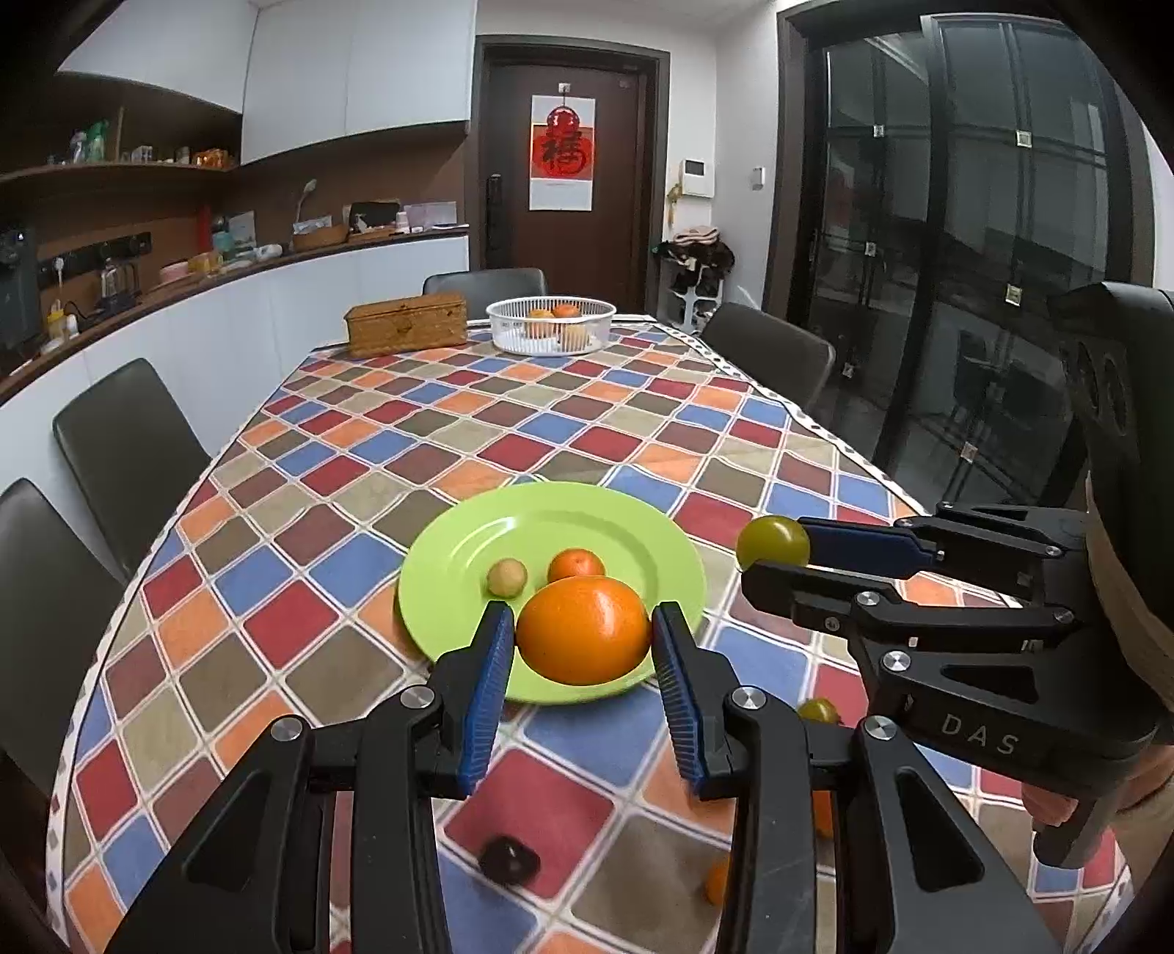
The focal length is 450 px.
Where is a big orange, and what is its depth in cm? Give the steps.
Location: (584, 630)
Edges: (583, 575), (583, 686)
Size in the image = 686 - 575 = 111 px
Actual size ≈ 3.0 cm
Distance = focal length · actual size / size in the image = 450 · 3.0 / 111 = 12.2 cm
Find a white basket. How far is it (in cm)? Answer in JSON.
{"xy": [551, 326], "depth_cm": 80.6}
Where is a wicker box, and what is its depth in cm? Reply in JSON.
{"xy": [406, 323], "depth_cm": 82.1}
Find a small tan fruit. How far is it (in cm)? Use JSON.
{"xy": [507, 577], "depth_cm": 30.5}
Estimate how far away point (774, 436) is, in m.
0.57
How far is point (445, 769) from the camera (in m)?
0.06
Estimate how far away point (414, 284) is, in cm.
166.1
